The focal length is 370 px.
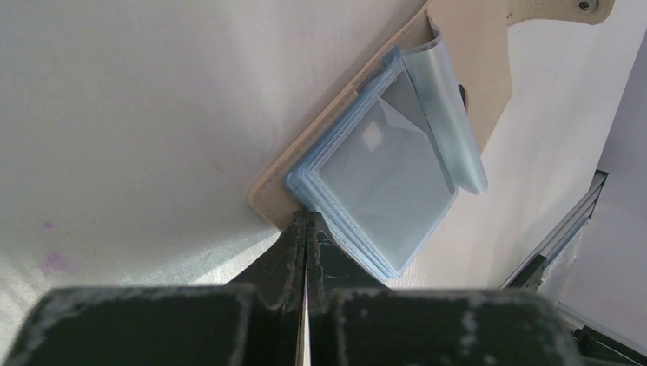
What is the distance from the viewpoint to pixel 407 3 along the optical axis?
14.9 centimetres

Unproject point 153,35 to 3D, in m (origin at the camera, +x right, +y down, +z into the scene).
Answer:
(-0.043, -0.037, 0.091)

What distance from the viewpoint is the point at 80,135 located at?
89 millimetres

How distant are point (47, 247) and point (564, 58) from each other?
0.343 m

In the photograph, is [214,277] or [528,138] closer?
[214,277]

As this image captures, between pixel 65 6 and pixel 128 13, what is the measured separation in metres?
0.013

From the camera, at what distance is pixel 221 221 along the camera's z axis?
0.127 meters

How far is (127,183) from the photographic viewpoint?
0.101 meters

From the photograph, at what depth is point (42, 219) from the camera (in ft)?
0.295

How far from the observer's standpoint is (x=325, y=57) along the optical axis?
0.432 ft

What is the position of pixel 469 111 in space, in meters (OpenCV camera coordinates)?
(0.074, -0.037, 0.192)

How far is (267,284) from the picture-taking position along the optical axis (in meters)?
0.079

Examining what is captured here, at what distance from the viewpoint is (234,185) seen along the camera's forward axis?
126 millimetres

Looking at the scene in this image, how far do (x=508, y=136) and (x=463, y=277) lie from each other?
0.123m

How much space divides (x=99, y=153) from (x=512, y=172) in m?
0.298

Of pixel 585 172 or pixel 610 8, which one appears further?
pixel 585 172

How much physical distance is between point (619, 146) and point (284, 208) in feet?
1.974

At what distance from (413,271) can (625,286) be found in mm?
579

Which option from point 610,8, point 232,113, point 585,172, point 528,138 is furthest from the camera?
point 585,172

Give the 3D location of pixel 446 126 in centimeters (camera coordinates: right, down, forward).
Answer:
(5.4, -2.5, 16.4)

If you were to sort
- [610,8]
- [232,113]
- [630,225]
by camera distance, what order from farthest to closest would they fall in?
[630,225], [610,8], [232,113]

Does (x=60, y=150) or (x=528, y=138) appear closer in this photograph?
(x=60, y=150)

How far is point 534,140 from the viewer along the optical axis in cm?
31.1
